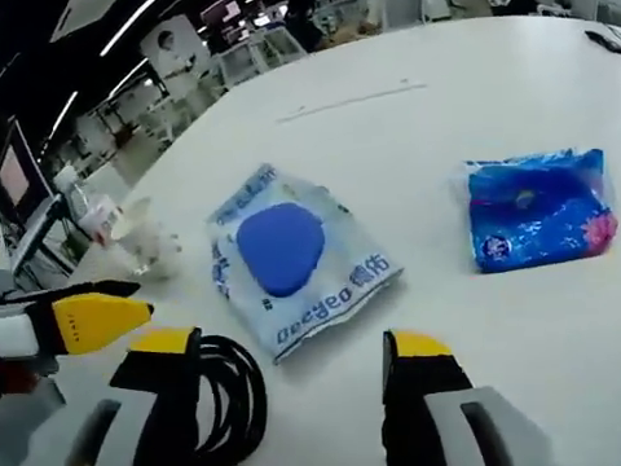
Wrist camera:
Q: How far does pixel (91, 106) lie from the point of view of this shot (centimetres)? Digits only.
A: 348.7
Q: Compute the depth of pixel (426, 202) in camera coordinates. [centimetres] Digits only.
A: 21.7
Q: Estimate the distance that separates pixel (183, 140) and pixel (327, 20). [centimetres] Digits only.
A: 264.4
